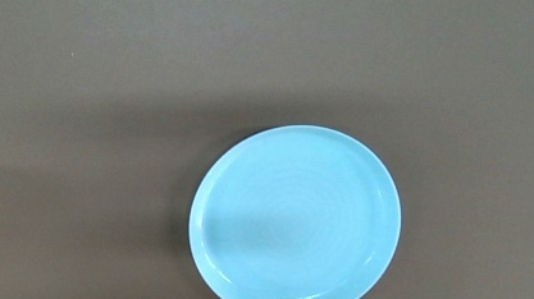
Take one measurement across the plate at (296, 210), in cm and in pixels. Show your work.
Real size ~ 18.3 cm
Opposite edges: (190, 223), (400, 223)
Apparent size = 400 - 190 = 210 px
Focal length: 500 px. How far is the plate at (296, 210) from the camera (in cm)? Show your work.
Depth = focal length * real size / apparent size = 500 * 18.3 / 210 = 43.6 cm
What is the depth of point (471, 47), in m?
0.395
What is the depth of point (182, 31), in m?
0.392
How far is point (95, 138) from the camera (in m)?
0.422
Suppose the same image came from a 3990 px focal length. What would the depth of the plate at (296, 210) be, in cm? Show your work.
Depth = focal length * real size / apparent size = 3990 * 18.3 / 210 = 347.7 cm
